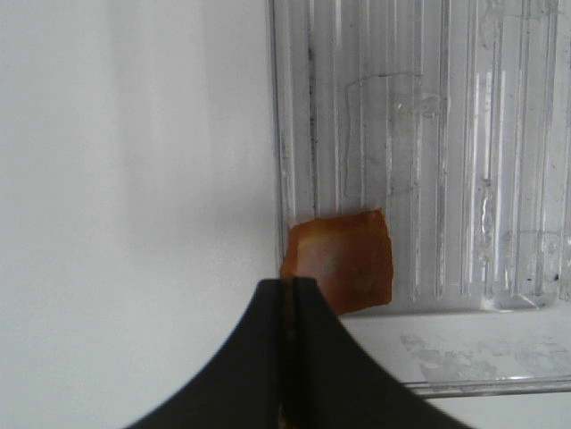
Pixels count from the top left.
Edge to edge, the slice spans 0.05m.
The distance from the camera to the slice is 0.19m.
